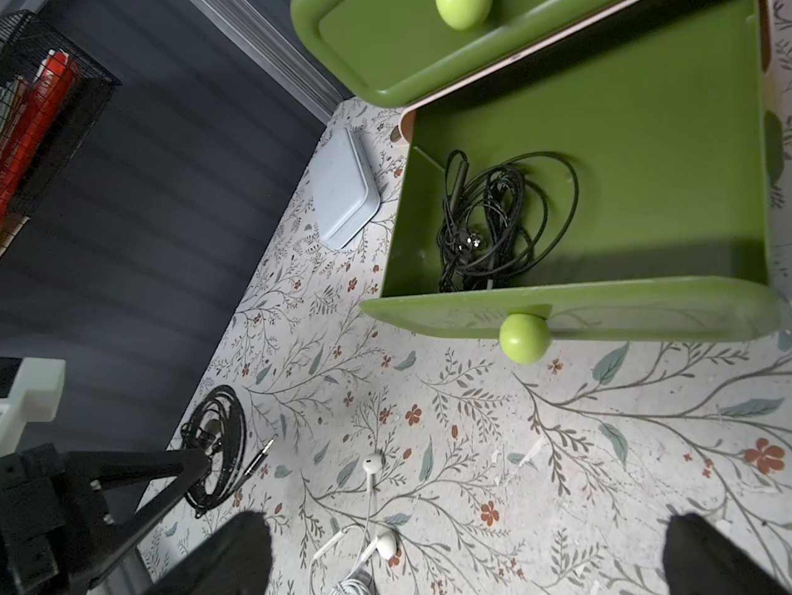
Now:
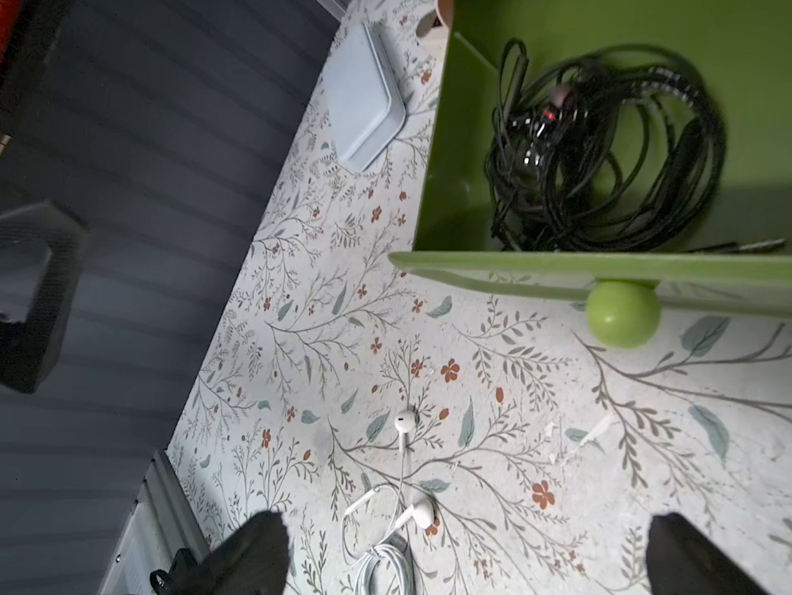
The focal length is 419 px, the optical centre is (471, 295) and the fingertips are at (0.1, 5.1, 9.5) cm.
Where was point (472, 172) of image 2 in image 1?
[428, 244]
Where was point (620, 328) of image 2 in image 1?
[521, 347]
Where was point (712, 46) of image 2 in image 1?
[591, 154]
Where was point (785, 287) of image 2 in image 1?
[626, 306]
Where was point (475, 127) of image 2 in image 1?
[430, 212]
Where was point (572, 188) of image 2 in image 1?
[497, 255]
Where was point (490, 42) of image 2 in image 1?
[439, 152]
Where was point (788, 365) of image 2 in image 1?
[665, 385]
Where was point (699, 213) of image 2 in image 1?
[581, 270]
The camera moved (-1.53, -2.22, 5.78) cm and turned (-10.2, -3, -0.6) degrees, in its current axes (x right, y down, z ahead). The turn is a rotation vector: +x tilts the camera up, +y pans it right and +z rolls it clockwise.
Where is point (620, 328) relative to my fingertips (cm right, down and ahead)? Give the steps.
Match in image 1: (521, 347)
Lens distortion: small
Without the rotation = (521, 347) rotated by (10.2, 3, 0.6) degrees = (543, 273)
Disparity in x = 543 - 620 = -77 px
Pixels from centre = 543 - 471 = 72 px
Depth = (focal length * move right - pixels from centre * move ahead) / disparity = (419 * (-1.53) - 72 * 5.78) / (-77) = (-641.07 - 416.16) / (-77) = -1057.23 / (-77) = 13.7 cm
Right of the camera = (x - centre x) * depth / focal length = (620 - 471) * 13.7 / 419 = 4.9 cm
Down from the camera = (y - centre y) * depth / focal length = (328 - 295) * 13.7 / 419 = 1.1 cm
Offset = (right, down, depth) - fingertips = (4.9, 1.1, 13.7) - (0.1, 5.1, 9.5) = (4.8, -4.0, 4.2) cm
Would the fingertips close on that exact spot? no
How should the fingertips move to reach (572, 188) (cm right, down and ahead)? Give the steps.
Match in image 1: (497, 255)
Lens distortion: small
Without the rotation = (497, 255) rotated by (10.2, 3, 0.6) degrees = (521, 178)
Disparity in x = 521 - 572 = -51 px
Pixels from centre = 521 - 471 = 50 px
Depth = (focal length * move right - pixels from centre * move ahead) / disparity = (419 * (-1.53) - 50 * 5.78) / (-51) = (-641.07 - 289) / (-51) = -930.07 / (-51) = 18.2 cm
Right of the camera: about 4.4 cm
Down from the camera: about -4.3 cm
Offset = (right, down, depth) - fingertips = (4.4, -4.3, 18.2) - (0.1, 5.1, 9.5) = (4.3, -9.4, 8.7) cm
Would the fingertips close on that exact spot? no
